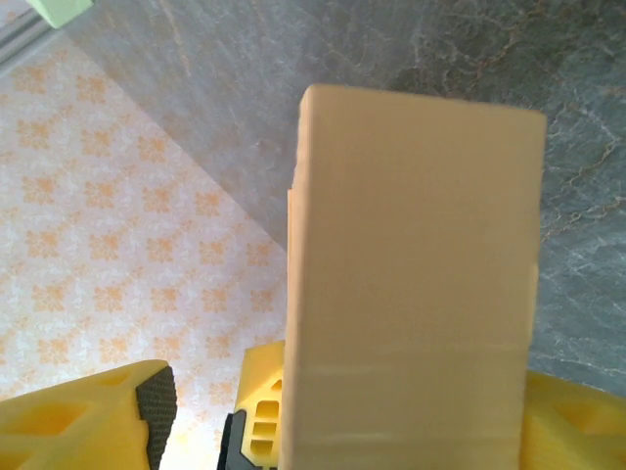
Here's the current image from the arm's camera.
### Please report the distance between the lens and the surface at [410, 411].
Roughly 6.3 cm.

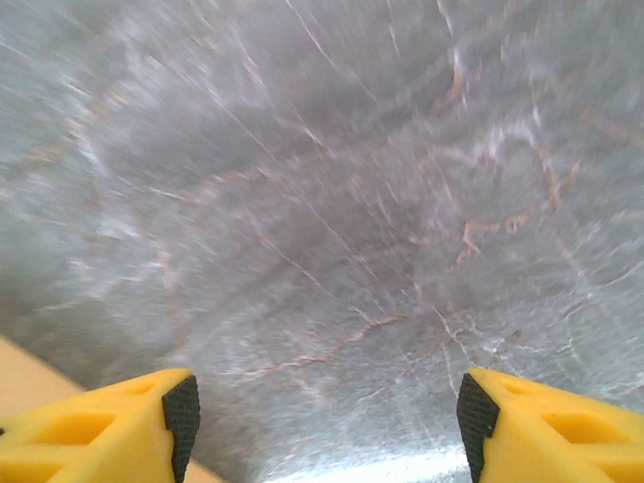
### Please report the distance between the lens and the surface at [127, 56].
Roughly 14.5 cm.

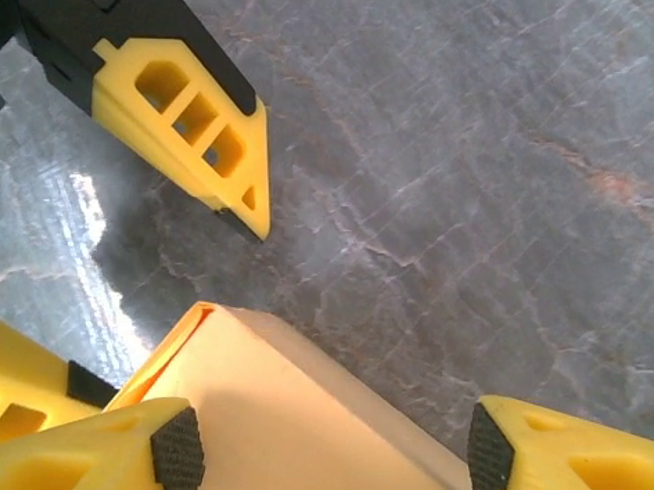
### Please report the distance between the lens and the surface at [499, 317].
Roughly 18.7 cm.

